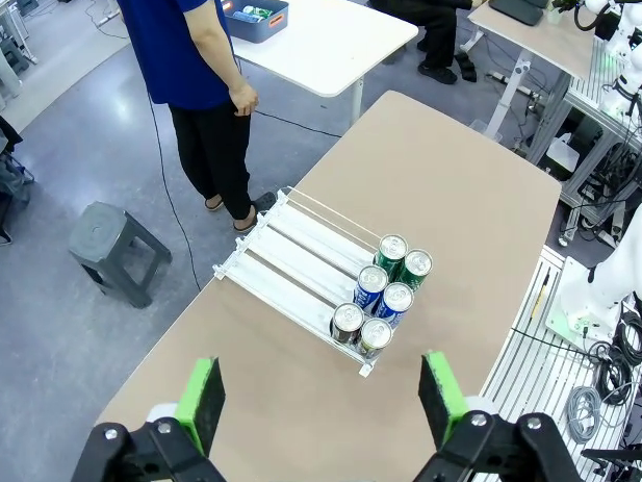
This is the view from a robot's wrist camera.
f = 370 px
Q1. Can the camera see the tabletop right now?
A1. yes

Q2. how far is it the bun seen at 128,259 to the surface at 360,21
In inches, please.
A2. not in this picture

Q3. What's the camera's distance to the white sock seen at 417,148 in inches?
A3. no white sock in view

